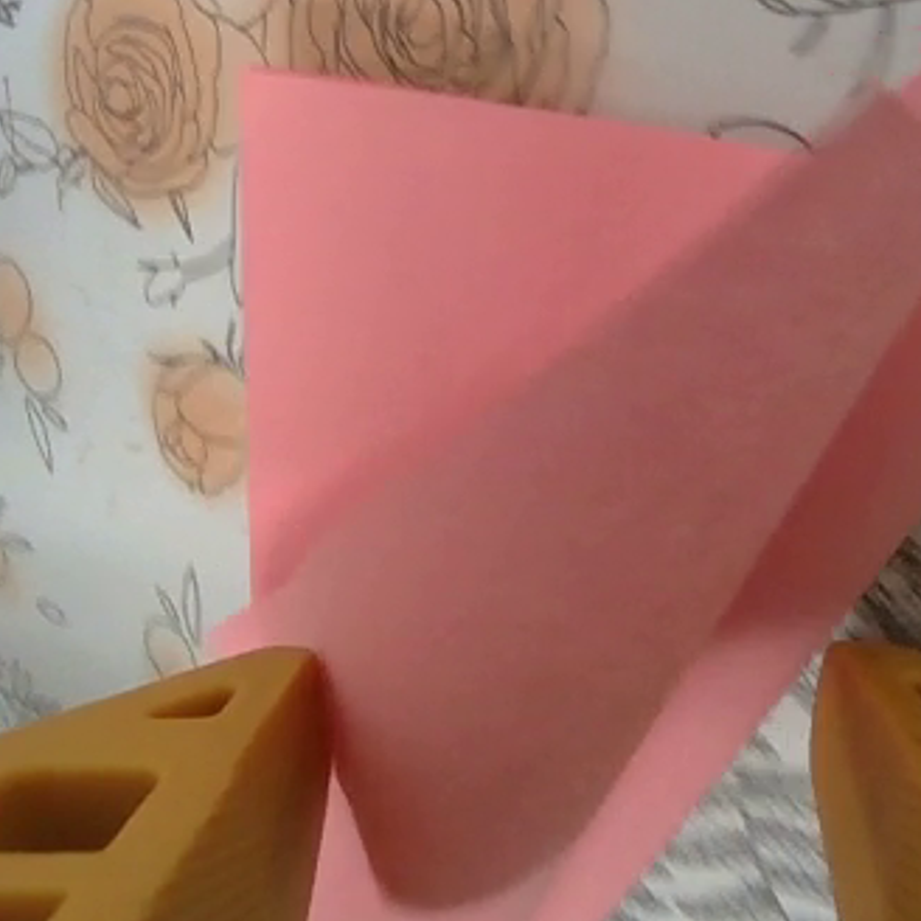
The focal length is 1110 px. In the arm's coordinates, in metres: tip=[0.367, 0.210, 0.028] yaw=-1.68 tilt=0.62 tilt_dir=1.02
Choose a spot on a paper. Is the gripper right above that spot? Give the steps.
Paper: pixel (596, 470)
Going straight down, the gripper lands at: (574, 701)
Error right in the image: about 0.002 m
Error up in the image: about 0.021 m
Image right, in the arm's axes = (cos(yaw), sin(yaw)) = (cos(-1.68), sin(-1.68)) = (-0.109, -0.994)
Image up, in the arm's axes = (-sin(yaw), cos(yaw)) = (0.994, -0.109)
Move = error right * image right + error up * image up = 0.002 * (-0.109, -0.994) + 0.021 * (0.994, -0.109) = (0.021, -0.004) m
Target = tip + move = (0.367, 0.210) + (0.021, -0.004) = (0.388, 0.206) m
Distance to move = sqrt(0.021^2 + (-0.004)^2) = 0.021 m
Lined up (within 0.02 m)? 0.021 >= 0.02, so no
